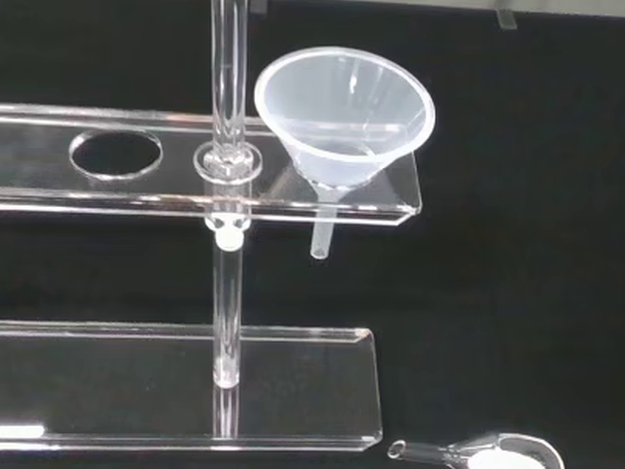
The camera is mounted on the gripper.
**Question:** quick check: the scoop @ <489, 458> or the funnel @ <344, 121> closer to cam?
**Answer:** The funnel

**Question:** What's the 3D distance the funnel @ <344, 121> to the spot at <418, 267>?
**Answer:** About 24.2 cm

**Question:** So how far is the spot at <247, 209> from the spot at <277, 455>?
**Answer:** About 18.3 cm

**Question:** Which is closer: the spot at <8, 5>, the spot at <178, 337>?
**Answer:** The spot at <178, 337>

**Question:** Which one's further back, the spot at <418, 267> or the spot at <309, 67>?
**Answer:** The spot at <418, 267>

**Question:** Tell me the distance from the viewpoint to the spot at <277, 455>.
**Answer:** About 57.9 cm

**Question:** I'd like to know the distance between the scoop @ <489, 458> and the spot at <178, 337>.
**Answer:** About 22.3 cm

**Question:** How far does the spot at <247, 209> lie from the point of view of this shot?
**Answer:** About 47.4 cm

